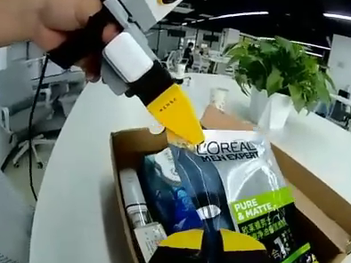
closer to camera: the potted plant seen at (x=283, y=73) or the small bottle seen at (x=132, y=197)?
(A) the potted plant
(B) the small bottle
(B)

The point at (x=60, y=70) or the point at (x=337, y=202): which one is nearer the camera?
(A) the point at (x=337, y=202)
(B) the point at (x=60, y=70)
(A)

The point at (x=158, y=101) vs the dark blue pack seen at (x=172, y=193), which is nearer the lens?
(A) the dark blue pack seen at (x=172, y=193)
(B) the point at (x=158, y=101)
(B)

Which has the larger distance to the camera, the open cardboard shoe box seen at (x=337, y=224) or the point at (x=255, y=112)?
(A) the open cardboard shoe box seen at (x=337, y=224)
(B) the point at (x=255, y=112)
(B)

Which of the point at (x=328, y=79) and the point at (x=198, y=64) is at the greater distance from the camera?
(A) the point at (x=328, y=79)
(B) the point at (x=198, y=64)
(B)

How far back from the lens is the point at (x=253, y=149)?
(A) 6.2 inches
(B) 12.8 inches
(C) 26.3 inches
(A)

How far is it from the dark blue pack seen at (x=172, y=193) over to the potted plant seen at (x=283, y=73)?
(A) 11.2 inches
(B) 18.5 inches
(B)

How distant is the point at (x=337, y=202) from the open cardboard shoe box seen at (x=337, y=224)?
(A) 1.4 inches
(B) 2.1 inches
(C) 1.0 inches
(A)

